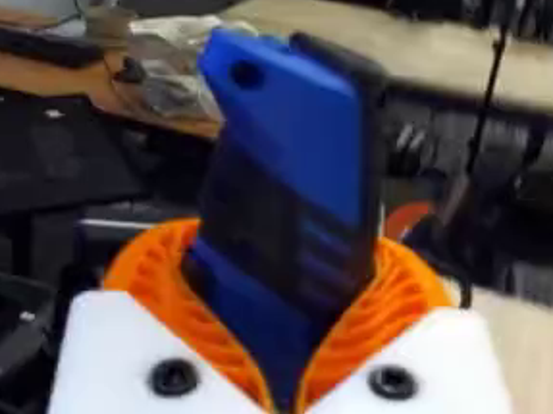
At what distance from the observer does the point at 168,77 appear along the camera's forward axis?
4.414ft

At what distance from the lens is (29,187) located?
0.861 meters

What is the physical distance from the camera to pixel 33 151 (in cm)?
94.9

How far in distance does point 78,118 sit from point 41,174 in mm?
179

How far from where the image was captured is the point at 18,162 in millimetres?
913

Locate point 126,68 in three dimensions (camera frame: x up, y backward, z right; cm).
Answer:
(31.2, -156.6, -33.8)

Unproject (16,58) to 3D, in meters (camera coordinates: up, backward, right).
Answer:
(0.332, -1.552, -0.580)

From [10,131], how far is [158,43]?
0.442 m

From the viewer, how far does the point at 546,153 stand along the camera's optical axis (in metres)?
2.680

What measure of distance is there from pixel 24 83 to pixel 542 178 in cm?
176.3

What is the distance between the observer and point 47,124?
102.5 centimetres

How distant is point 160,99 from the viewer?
1.373m

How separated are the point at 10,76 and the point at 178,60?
0.381 m

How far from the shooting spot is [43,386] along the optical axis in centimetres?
36.4

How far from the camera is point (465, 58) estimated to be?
2.197 meters

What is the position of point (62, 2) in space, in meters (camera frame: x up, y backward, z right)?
(0.761, -2.583, -0.796)
